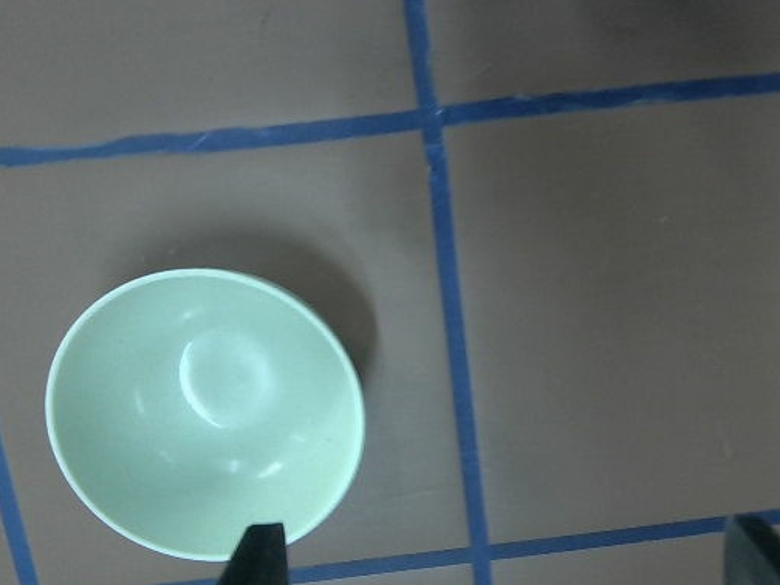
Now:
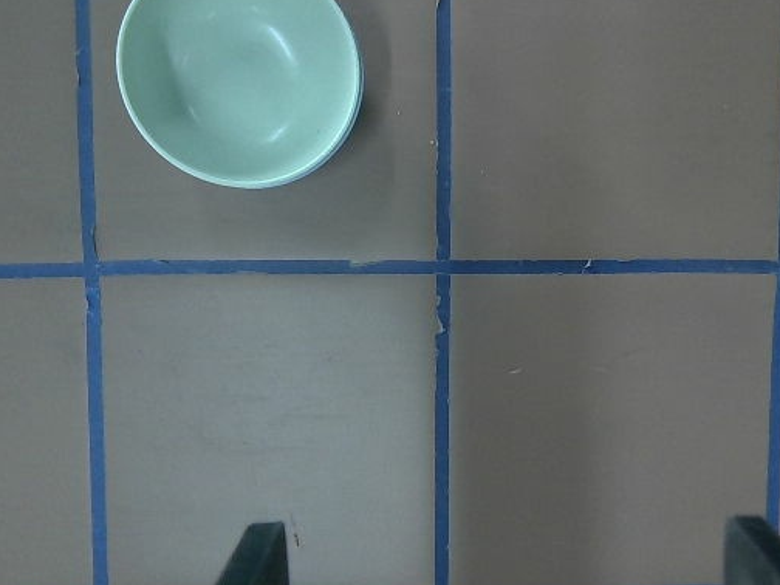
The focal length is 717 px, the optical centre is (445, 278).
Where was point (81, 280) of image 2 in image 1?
[418, 135]
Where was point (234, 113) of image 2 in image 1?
out of view
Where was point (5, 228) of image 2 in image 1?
[302, 70]
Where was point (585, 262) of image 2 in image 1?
out of view
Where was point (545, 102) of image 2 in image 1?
out of view
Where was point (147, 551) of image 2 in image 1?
[524, 487]
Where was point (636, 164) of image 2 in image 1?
out of view
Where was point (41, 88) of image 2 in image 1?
out of view
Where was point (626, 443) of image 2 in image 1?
out of view
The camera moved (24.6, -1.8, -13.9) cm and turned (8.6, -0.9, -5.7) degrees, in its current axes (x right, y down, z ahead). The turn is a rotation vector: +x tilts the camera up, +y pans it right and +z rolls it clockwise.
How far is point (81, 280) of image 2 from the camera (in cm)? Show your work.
In image 1: (418, 135)
Lens distortion: small
Corrected for the turn = (418, 135) rotated by (-8.6, 0.9, 5.7) degrees = (438, 243)
Shift in x = 438 - 81 = 357 px
Pixels from centre = 438 - 445 = -7 px
Depth = (focal length · move right - pixels from centre · move ahead) / shift = (717 · 24.6 - (-7) · (-13.9)) / 357 = (17638.2 - 97.3) / 357 = 17540.9 / 357 = 49.1 cm
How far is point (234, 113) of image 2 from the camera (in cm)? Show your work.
In image 1: out of view, so can't triangulate
Estimated depth ≈ 47.9 cm
